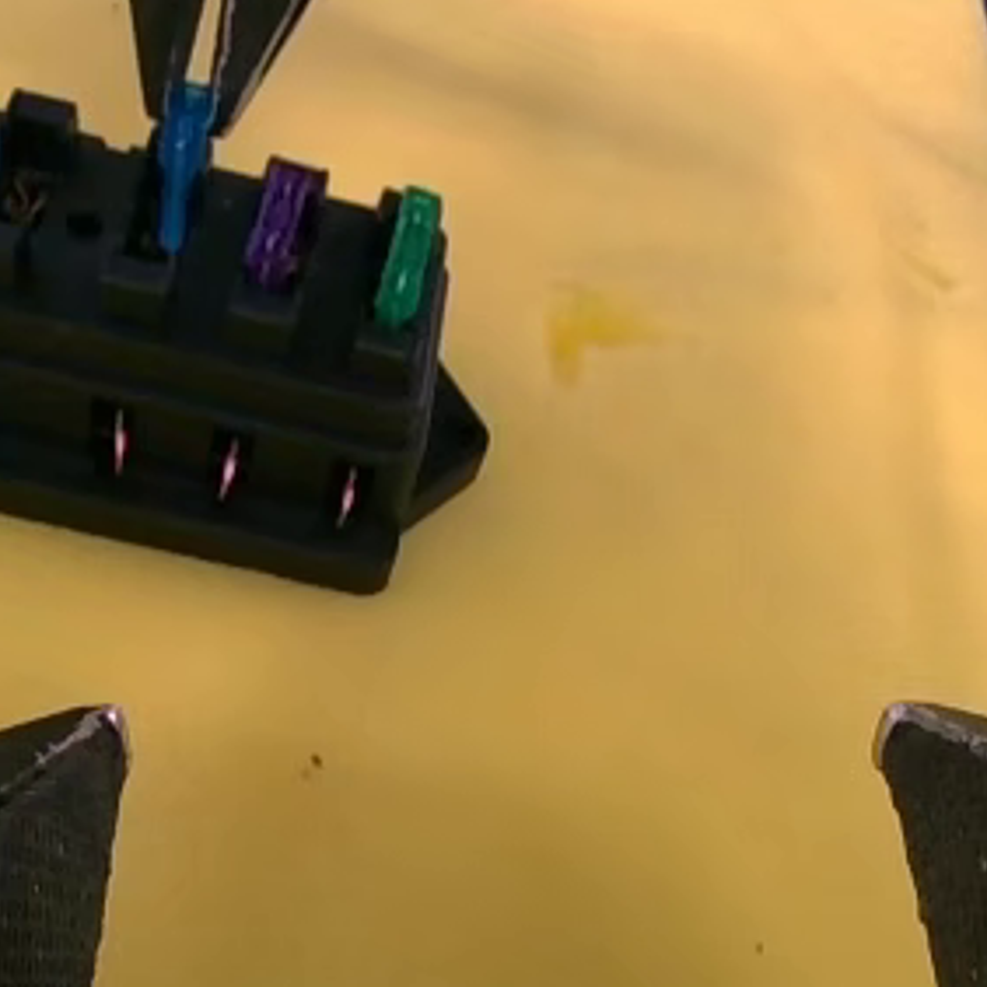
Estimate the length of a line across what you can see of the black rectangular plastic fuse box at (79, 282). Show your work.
Real span ≈ 4.8 cm
Edges: (22, 514), (114, 147)
Span in pixels = √((114 - 22)² + (514 - 147)²) = 378 px
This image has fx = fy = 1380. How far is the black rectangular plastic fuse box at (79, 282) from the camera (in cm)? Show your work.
Distance from the camera = focal length · real span / span in pixels = 1380 · 4.8 / 378 = 17.5 cm
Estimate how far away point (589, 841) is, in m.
0.162
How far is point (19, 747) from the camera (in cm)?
8.9
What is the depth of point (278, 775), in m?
0.159
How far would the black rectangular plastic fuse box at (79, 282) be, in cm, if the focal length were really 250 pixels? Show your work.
Distance from the camera = focal length · real span / span in pixels = 250 · 4.8 / 378 = 3.2 cm
